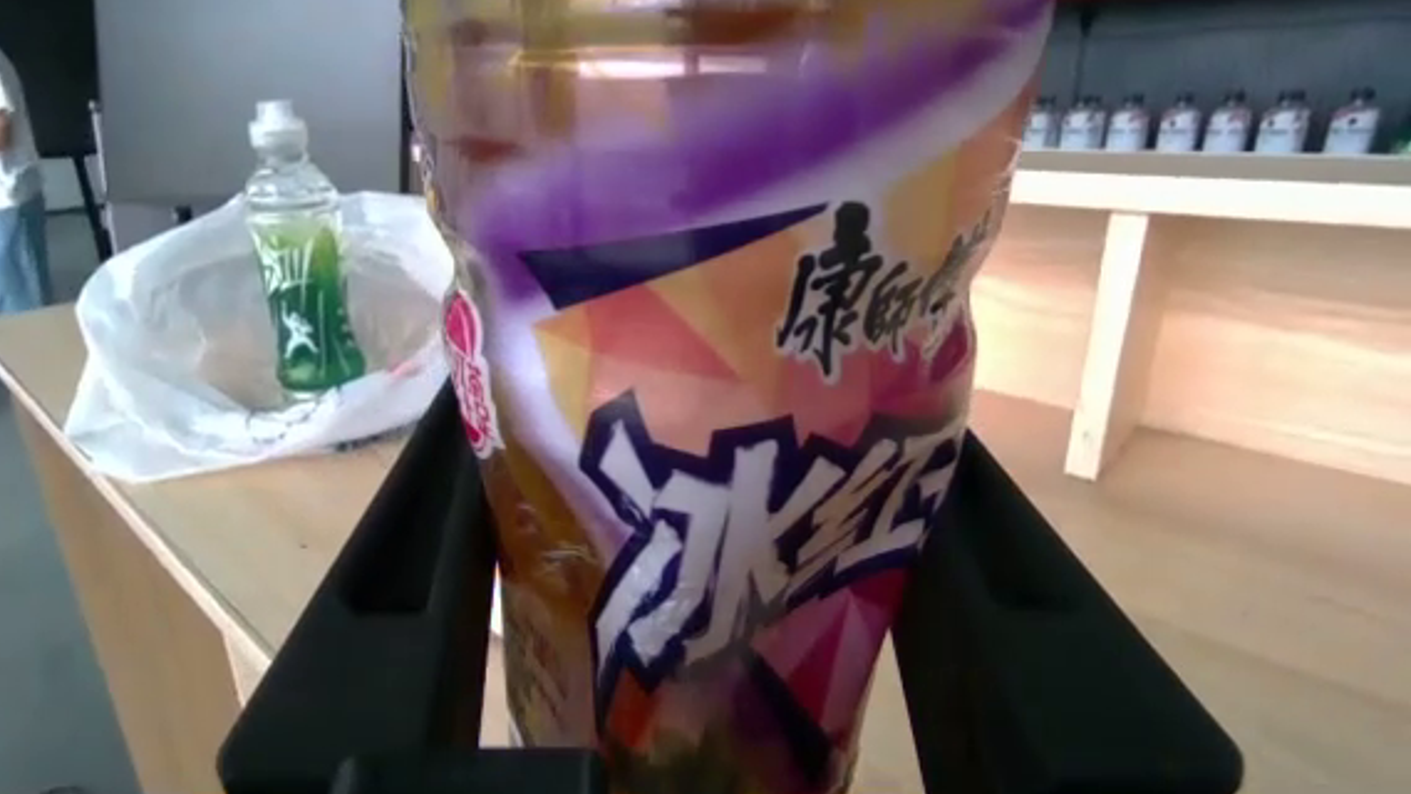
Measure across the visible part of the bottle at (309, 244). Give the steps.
Physical size ≈ 6.5 cm
Endpoints: (255, 253), (341, 240)
Apparent size = √((341 − 255)² + (253 − 240)²) = 87 px
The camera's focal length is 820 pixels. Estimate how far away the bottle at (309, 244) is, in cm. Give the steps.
Depth = focal length × physical size ÷ apparent size = 820 × 6.5 ÷ 87 = 61.3 cm
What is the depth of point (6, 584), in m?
2.144
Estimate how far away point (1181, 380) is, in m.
0.522
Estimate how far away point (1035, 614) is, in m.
0.082
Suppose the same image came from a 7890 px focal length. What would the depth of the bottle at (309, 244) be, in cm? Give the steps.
Depth = focal length × physical size ÷ apparent size = 7890 × 6.5 ÷ 87 = 589.5 cm
